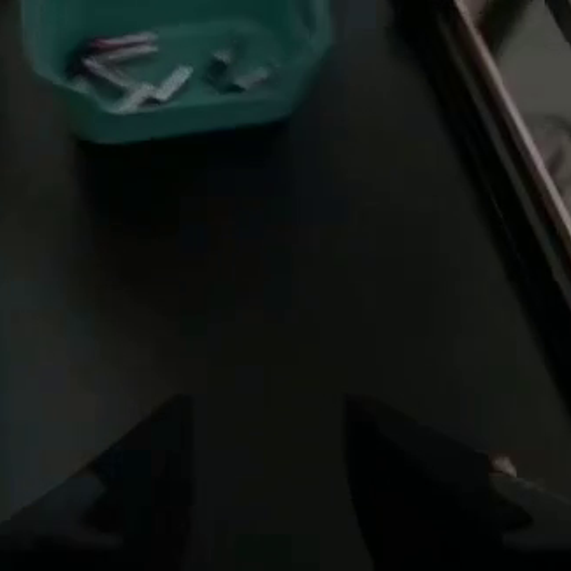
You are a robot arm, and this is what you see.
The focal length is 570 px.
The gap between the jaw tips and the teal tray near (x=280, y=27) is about 318 millimetres.
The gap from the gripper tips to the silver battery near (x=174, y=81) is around 289 millimetres.
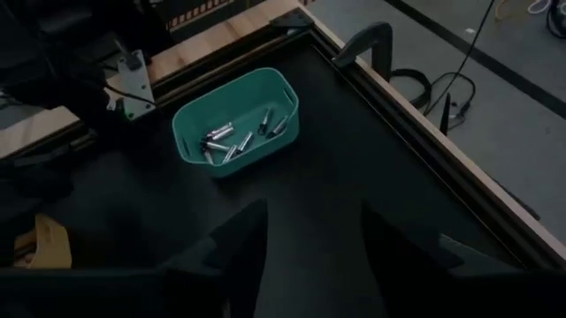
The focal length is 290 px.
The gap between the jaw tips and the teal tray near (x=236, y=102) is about 323 millimetres.
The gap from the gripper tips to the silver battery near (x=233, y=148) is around 290 millimetres.
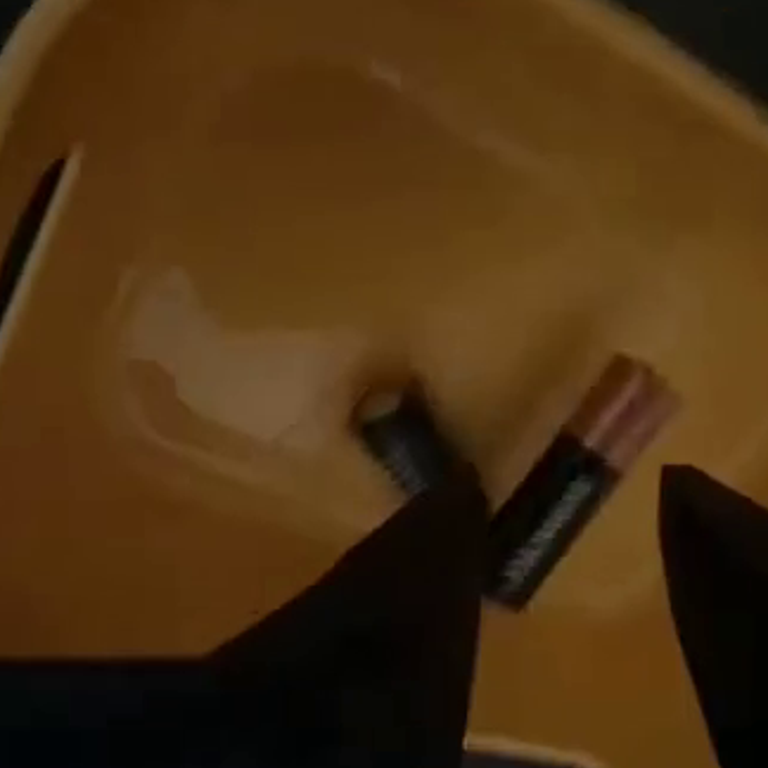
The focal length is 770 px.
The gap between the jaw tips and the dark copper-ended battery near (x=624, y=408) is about 27 millimetres.
